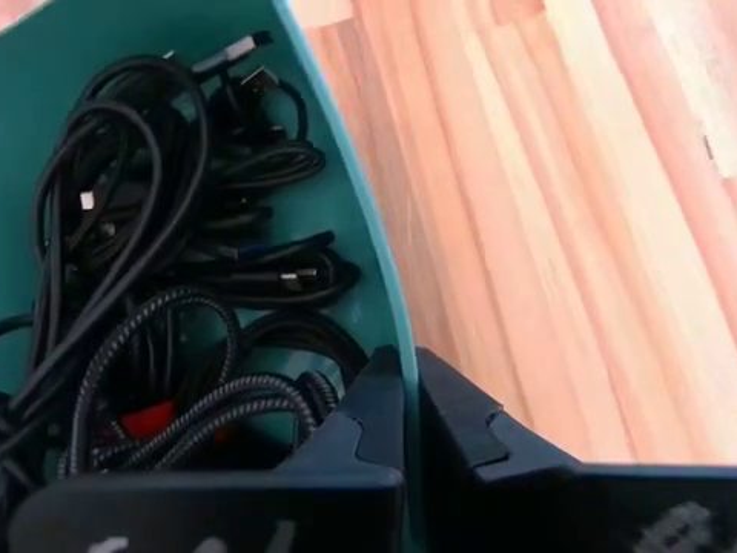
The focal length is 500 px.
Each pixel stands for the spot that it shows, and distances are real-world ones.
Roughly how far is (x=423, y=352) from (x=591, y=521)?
0.062 m

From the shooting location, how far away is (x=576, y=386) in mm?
210

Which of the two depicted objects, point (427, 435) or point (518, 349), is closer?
point (427, 435)

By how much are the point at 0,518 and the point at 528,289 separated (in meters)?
0.210

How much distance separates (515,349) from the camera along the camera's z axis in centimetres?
21.8

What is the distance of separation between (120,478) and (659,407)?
22.0 centimetres

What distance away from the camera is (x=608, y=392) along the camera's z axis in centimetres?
20.8

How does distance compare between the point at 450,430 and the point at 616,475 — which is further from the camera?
the point at 450,430

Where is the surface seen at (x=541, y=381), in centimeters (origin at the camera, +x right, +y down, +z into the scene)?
(7.4, 4.5, 21.3)

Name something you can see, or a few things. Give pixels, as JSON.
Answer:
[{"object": "teal tub", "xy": [378, 307]}, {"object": "USB-C cables", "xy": [163, 292]}]

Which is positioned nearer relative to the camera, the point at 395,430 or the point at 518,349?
the point at 395,430

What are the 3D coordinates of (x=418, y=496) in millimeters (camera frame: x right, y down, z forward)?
(9, 38, 85)

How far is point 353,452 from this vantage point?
0.062 metres

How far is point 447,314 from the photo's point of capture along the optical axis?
0.739 ft

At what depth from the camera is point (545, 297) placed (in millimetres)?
221

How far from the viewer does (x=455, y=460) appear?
0.068 meters

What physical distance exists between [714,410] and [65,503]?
23.4cm

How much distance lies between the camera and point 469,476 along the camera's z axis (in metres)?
0.063
